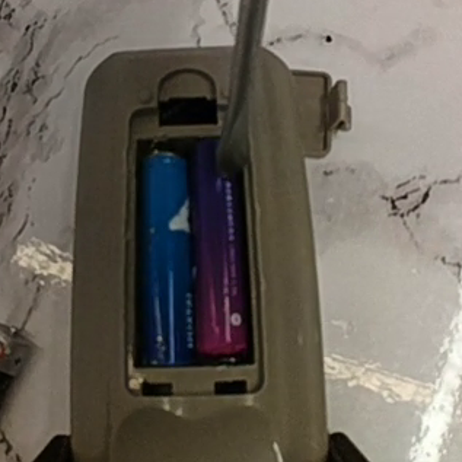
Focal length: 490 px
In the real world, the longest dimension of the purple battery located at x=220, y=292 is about 0.043 m.
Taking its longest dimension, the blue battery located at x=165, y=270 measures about 0.042 m.
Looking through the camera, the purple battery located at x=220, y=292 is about 0.088 m away.
